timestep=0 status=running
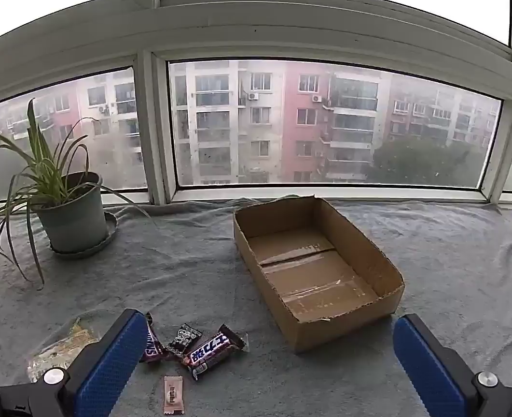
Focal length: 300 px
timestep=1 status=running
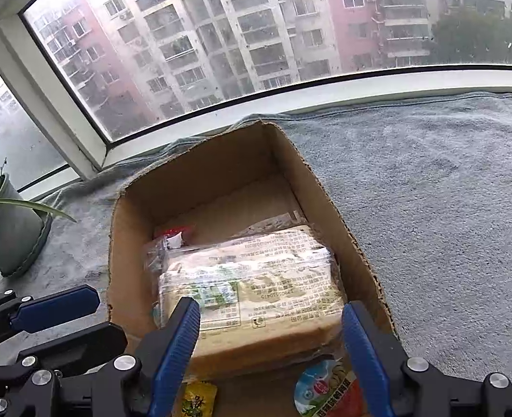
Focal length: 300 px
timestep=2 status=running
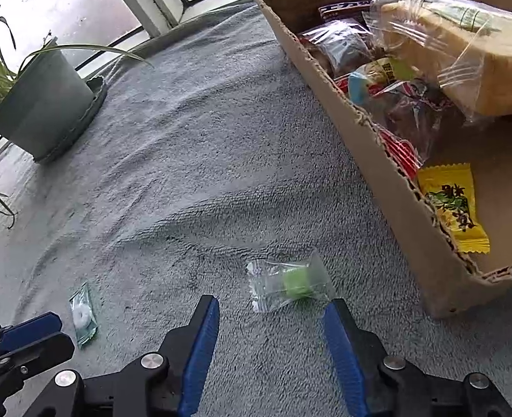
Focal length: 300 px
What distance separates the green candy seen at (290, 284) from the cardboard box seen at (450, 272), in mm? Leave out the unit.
80
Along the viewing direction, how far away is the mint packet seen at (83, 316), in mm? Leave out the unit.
173
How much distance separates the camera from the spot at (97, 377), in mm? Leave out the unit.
68
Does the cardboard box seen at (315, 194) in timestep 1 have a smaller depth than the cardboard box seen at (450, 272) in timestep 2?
no
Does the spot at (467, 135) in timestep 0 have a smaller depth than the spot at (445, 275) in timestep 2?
no
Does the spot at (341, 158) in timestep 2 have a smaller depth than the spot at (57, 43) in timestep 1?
yes
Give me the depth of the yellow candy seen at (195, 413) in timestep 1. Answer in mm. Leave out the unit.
166
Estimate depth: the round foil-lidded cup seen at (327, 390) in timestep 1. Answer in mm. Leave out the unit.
146
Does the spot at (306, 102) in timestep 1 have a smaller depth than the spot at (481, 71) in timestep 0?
yes
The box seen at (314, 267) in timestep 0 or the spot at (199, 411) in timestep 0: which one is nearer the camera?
spot at (199, 411) in timestep 0
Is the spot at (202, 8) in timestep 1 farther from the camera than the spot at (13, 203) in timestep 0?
no
